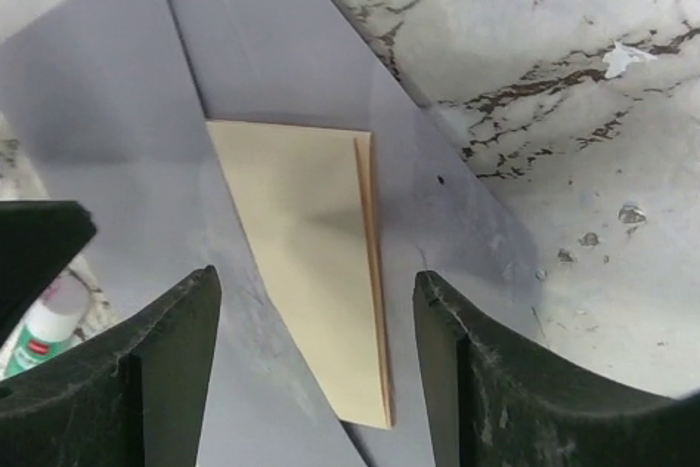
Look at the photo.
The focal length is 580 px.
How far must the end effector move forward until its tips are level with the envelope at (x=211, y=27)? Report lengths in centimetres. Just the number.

6.5

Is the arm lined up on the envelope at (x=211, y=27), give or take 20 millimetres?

nope

